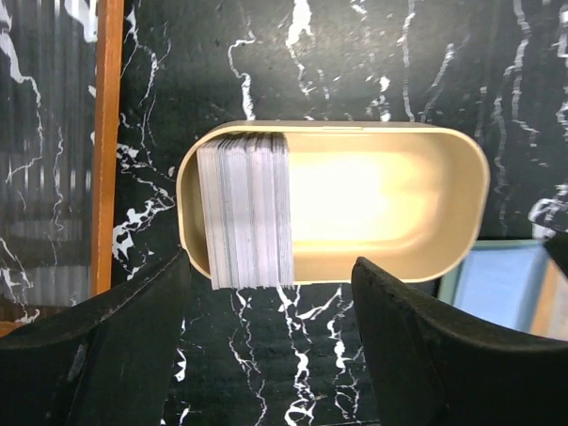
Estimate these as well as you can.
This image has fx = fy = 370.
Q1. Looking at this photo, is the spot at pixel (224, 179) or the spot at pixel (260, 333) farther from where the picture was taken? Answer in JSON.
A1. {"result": "spot at pixel (260, 333)"}

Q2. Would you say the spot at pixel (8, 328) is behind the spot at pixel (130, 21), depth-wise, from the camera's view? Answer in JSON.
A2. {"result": true}

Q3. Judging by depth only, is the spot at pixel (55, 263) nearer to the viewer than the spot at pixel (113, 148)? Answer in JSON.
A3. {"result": false}

